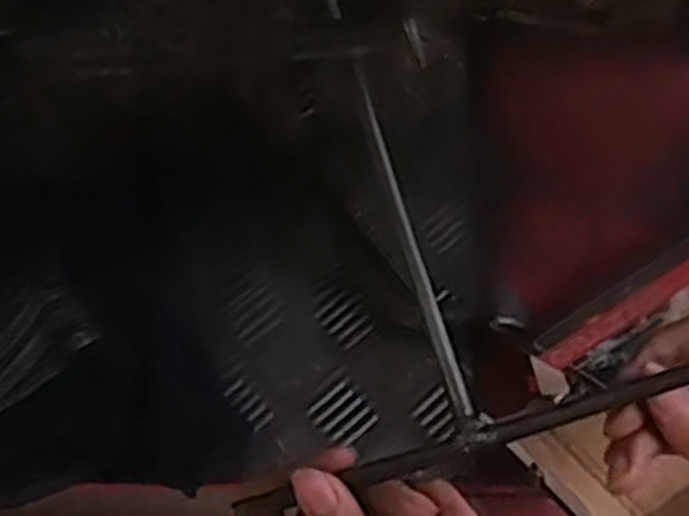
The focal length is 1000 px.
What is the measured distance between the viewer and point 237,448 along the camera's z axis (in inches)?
24.68

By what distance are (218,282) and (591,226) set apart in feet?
0.850

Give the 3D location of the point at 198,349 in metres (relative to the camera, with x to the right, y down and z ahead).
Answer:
(-0.095, 0.060, 0.653)

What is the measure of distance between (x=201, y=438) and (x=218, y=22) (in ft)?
0.977

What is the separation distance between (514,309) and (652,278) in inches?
3.49

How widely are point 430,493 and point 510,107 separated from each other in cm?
53.3

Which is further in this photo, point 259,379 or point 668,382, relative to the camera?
point 259,379

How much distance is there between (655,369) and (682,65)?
0.515 metres

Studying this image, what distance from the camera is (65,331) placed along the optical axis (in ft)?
2.085

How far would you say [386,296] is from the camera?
2.138ft

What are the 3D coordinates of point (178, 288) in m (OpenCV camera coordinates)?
(-0.109, 0.021, 0.664)

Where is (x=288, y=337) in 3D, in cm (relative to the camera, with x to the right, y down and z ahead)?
(-3.7, 5.4, 66.6)

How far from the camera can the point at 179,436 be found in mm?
625

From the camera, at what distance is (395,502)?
342 millimetres

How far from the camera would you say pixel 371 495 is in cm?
35.0

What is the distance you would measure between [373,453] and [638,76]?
39.3cm

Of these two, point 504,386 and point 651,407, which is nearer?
point 651,407

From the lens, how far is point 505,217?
754mm

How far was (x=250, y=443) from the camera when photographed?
630 mm

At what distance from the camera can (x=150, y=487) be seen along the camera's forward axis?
618 mm
